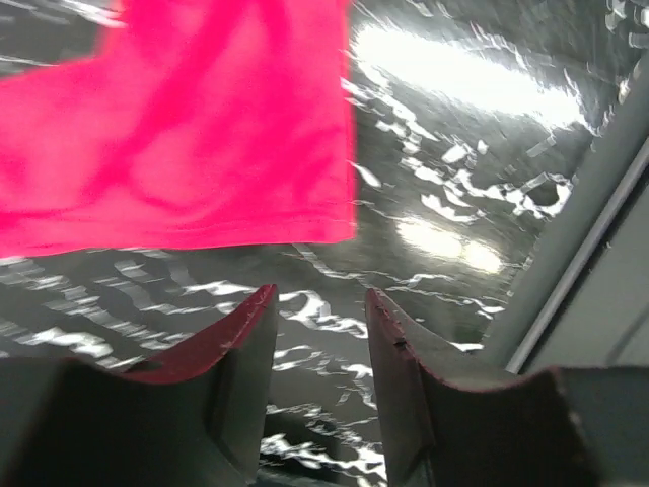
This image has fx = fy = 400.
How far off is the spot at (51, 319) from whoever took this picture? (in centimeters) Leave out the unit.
30.5
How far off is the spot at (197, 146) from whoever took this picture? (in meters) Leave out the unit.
0.246
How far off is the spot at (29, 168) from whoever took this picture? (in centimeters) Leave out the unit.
25.3
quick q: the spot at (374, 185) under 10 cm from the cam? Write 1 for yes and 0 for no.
0
